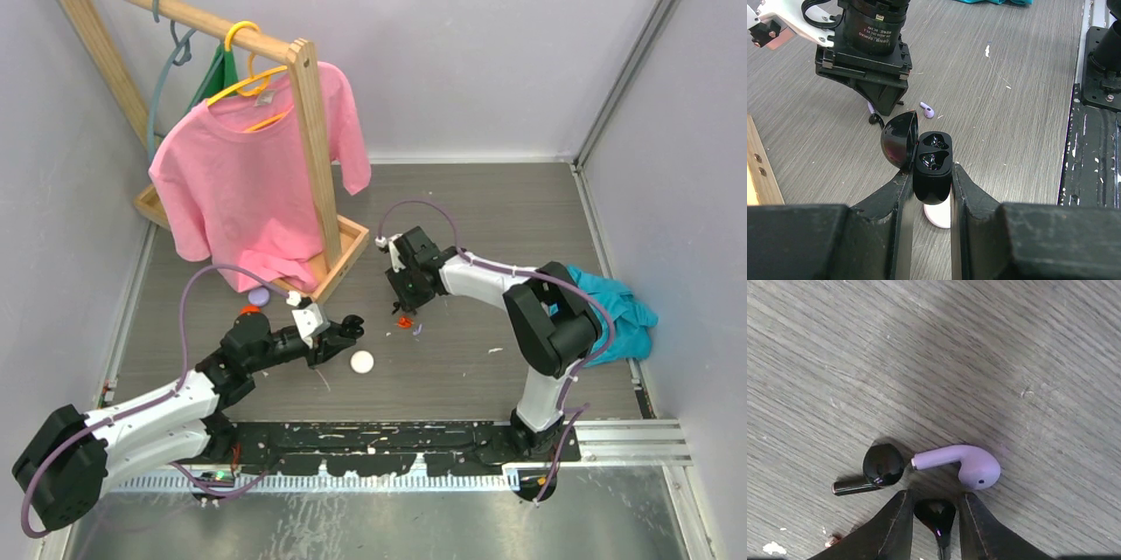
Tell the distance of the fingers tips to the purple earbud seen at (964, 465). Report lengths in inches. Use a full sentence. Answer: The separation between the fingertips and the purple earbud seen at (964, 465) measures 0.8 in.
